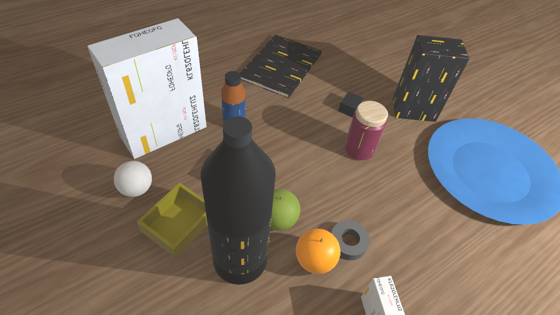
Distance from camera: which is greater, the bottle near <238, 203> or the box near <152, 85>?

the box

Distance from camera: which is greater, the plate near <495, 170> or the spot at <319, 269>?

the plate near <495, 170>

Distance from camera: which is greater, the spot at <459, 297> or the spot at <462, 159>?

the spot at <462, 159>

Distance from camera: which is greater, the spot at <59, 289> or the spot at <238, 56>?

the spot at <238, 56>

